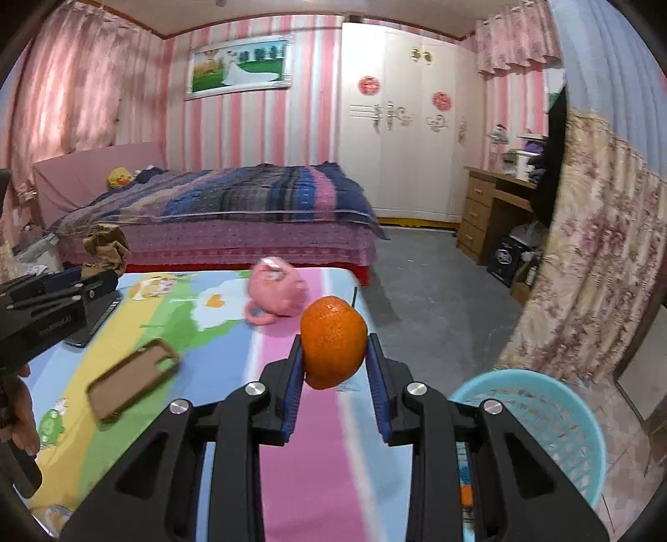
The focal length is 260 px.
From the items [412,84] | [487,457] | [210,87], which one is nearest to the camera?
[487,457]

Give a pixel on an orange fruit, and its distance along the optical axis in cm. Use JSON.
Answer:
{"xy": [334, 340], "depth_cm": 10.8}

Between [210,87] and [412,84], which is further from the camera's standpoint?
[210,87]

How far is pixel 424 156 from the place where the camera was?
7.391 ft

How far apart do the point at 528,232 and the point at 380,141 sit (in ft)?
5.05

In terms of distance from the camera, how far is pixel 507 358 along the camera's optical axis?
0.65 metres

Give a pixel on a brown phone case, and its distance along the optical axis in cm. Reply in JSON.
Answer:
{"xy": [131, 377], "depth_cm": 23.2}

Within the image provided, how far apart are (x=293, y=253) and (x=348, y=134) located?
5.208 ft

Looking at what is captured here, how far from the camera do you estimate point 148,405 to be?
208 mm

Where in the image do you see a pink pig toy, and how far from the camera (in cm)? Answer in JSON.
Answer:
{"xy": [277, 294], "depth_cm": 34.8}

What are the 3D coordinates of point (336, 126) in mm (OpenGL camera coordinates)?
(23, 1691, -2608)

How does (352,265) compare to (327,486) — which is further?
(352,265)

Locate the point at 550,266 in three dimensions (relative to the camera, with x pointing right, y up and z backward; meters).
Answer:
(0.574, 0.020, -0.502)

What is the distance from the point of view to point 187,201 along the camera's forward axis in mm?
1057

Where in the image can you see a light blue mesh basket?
(555, 442)

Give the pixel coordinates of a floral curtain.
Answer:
(600, 267)

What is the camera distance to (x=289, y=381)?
0.273 feet

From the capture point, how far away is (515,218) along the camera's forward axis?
1.58 meters

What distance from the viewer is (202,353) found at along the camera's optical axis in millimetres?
296

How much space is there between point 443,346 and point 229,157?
291.9 centimetres

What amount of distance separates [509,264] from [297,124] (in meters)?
2.56

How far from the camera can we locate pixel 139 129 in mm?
1982

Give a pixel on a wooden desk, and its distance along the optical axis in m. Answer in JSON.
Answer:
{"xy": [492, 217], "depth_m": 1.626}
